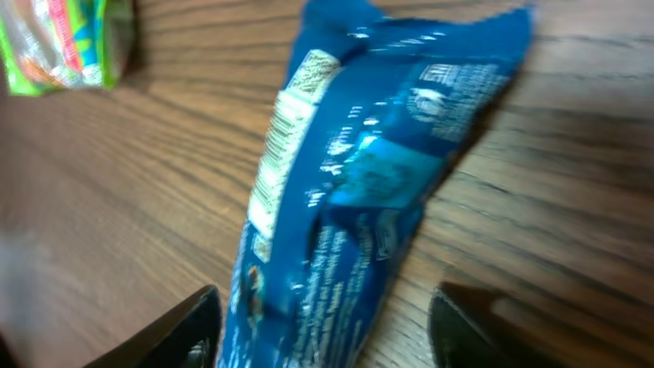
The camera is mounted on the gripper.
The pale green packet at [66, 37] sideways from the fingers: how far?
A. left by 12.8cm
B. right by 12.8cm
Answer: A.
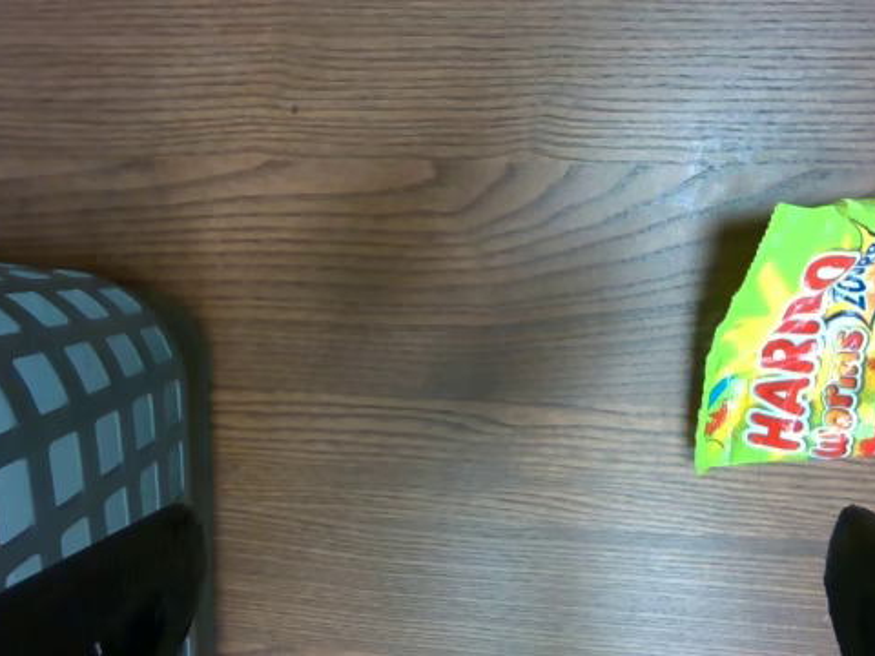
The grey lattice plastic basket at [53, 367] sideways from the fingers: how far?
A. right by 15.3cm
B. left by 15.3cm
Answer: B.
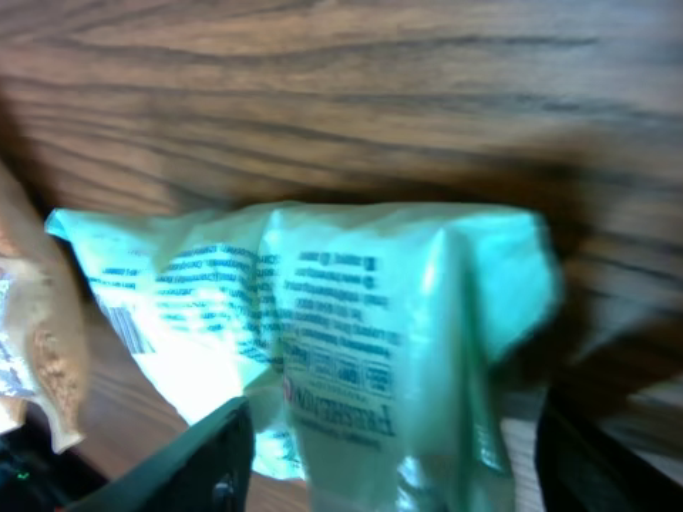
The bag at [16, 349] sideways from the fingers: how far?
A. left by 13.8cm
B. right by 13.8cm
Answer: A.
